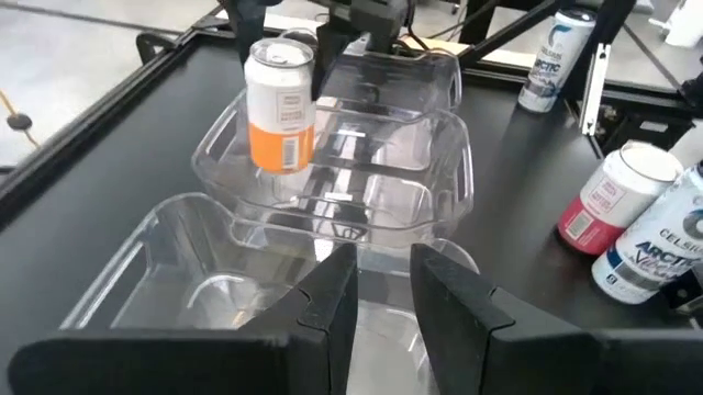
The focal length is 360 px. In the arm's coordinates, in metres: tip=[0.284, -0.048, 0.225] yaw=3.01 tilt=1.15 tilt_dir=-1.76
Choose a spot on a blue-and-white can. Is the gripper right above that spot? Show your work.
Blue-and-white can: pixel (655, 249)
Going straight down, the gripper lands: below the image
Error right in the image ≈ 0.280 m
Error up in the image ≈ 0.132 m
Image right, in the arm's axes = (cos(yaw), sin(yaw)) = (cos(3.01), sin(3.01)) = (-0.991, 0.131)
Image up, in the arm's axes = (-sin(yaw), cos(yaw)) = (-0.131, -0.991)
Move = error right * image right + error up * image up = 0.280 * (-0.991, 0.131) + 0.132 * (-0.131, -0.991) = (-0.295, -0.094) m
New position = tip + move = (0.284, -0.048) + (-0.295, -0.094) = (-0.011, -0.142) m
Length of the move = sqrt((-0.295)^2 + (-0.094)^2) = 0.310 m
Lined up (within 0.02 m)? 0.310 >= 0.02, so no
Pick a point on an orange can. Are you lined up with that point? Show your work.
Orange can: pixel (279, 105)
Going straight down, the gripper lands: below the image
Error right in the image ≈ -0.068 m
Error up in the image ≈ 0.216 m
Image right, in the arm's axes = (cos(yaw), sin(yaw)) = (cos(3.01), sin(3.01)) = (-0.991, 0.131)
Image up, in the arm's axes = (-sin(yaw), cos(yaw)) = (-0.131, -0.991)
Move = error right * image right + error up * image up = -0.068 * (-0.991, 0.131) + 0.216 * (-0.131, -0.991) = (0.039, -0.223) m
New position = tip + move = (0.284, -0.048) + (0.039, -0.223) = (0.323, -0.271) m
Length of the move = sqrt(0.039^2 + (-0.223)^2) = 0.226 m
Lined up (within 0.02 m)? 0.226 >= 0.02, so no
